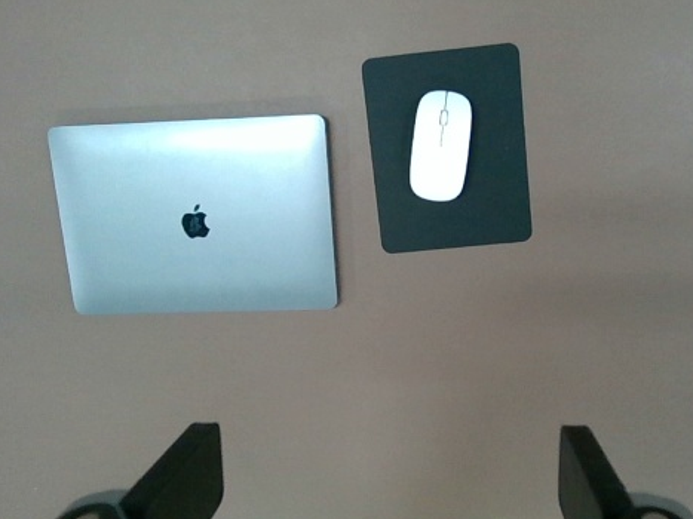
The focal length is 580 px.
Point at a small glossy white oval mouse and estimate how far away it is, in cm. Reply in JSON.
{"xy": [442, 119], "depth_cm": 59.6}
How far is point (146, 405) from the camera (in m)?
0.678
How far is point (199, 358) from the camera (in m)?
0.665
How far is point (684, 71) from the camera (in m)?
0.592
